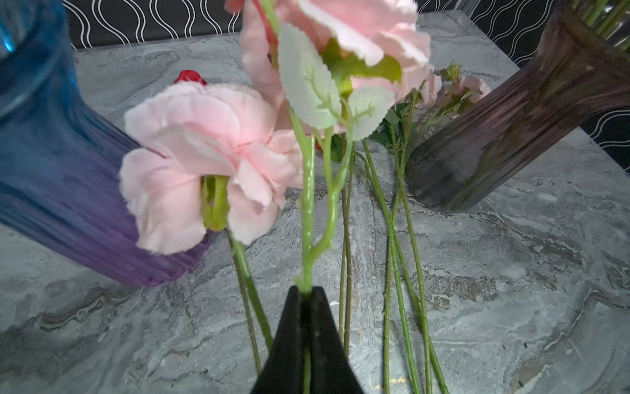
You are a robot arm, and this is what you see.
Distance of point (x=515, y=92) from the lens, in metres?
0.191 metres
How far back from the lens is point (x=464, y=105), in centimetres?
37.7 centimetres
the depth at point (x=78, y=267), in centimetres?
23.1 centimetres
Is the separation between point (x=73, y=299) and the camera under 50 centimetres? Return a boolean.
true
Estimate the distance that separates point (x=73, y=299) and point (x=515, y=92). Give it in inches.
17.9 inches
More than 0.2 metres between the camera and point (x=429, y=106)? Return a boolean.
true
